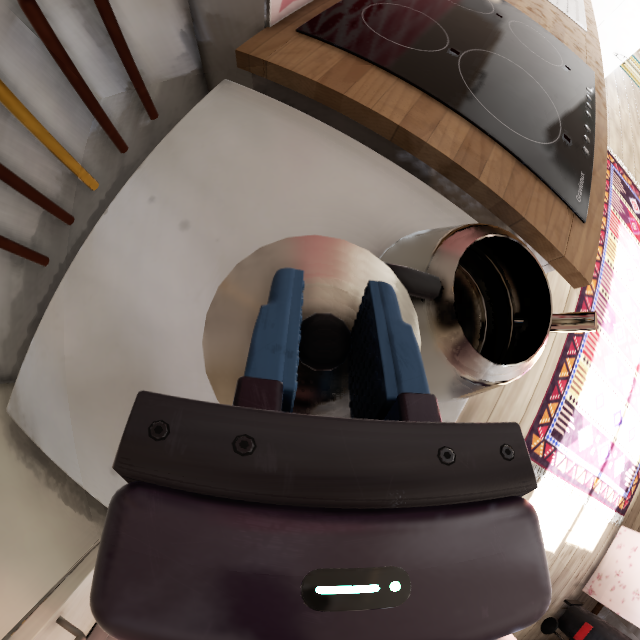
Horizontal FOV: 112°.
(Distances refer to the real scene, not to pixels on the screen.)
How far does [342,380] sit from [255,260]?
2.93 inches

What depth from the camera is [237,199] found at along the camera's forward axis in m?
0.367

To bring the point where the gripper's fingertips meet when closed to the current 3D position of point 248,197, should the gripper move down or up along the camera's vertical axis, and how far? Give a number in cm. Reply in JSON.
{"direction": "up", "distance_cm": 14.5}

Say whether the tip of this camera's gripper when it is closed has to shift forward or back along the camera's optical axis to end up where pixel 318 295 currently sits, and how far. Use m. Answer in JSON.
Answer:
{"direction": "forward", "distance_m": 0.022}

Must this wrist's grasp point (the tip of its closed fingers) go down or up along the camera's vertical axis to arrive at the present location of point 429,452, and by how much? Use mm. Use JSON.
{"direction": "down", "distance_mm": 32}

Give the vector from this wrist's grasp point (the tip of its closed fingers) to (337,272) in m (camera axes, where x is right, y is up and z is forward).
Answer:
(0.005, 0.020, 0.028)

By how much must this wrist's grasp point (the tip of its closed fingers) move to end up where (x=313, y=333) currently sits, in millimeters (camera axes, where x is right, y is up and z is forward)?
(-6, -9, -2)

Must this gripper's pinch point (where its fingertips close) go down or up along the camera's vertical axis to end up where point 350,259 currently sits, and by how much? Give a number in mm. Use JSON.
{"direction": "up", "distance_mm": 28}

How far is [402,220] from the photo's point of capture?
1.274 ft

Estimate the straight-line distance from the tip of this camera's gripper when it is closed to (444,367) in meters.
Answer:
0.154

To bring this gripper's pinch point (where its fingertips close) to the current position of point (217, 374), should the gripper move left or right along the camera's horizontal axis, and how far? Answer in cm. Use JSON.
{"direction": "left", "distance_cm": 5.4}

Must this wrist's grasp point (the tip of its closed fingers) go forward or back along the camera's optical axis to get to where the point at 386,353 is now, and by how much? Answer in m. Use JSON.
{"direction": "back", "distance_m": 0.038}

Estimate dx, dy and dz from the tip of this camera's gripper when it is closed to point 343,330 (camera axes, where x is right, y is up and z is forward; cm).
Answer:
(0.6, -0.8, 0.0)

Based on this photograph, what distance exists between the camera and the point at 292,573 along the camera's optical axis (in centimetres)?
4.2

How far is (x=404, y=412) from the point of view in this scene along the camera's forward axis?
7.8 cm

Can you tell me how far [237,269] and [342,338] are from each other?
0.228 feet

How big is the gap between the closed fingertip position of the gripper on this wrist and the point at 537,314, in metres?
0.262

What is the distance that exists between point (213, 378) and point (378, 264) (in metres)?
0.105

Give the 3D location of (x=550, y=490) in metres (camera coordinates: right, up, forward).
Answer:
(1.240, -0.917, 1.280)

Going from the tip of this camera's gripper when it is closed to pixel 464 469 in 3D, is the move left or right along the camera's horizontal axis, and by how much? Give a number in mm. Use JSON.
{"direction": "right", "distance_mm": 29}
